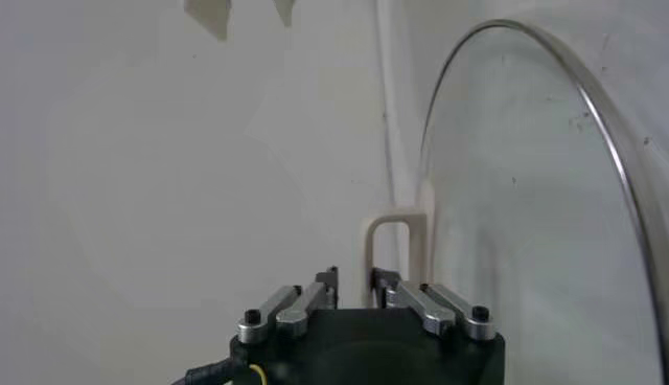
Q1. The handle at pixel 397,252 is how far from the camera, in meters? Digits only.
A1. 0.613

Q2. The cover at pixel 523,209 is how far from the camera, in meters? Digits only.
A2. 0.188

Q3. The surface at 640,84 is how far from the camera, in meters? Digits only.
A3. 0.112

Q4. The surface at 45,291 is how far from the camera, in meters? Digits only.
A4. 0.622

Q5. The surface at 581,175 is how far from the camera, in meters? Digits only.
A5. 0.142

